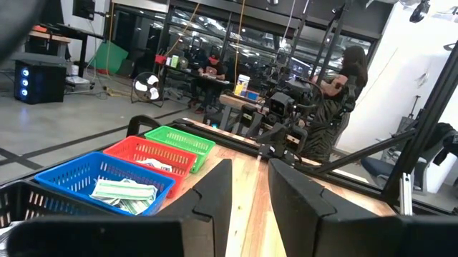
Query: how far to the blue basket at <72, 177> from the fingertips
I need it in metres. Just the number.
Result: 0.356
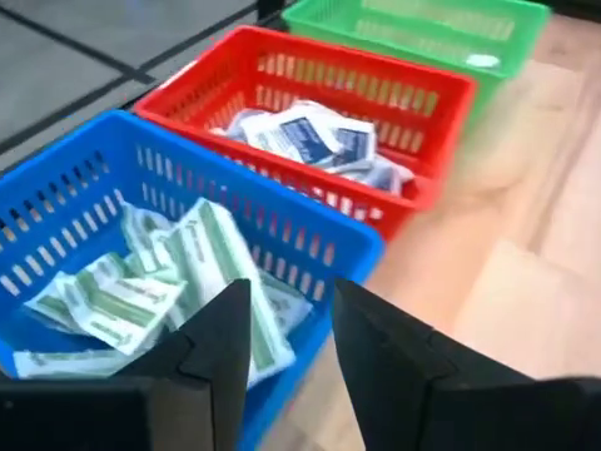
Query: how far to the blue basket at <33, 227> from the fingertips
I need it in metres. Just the number.
Result: 0.145
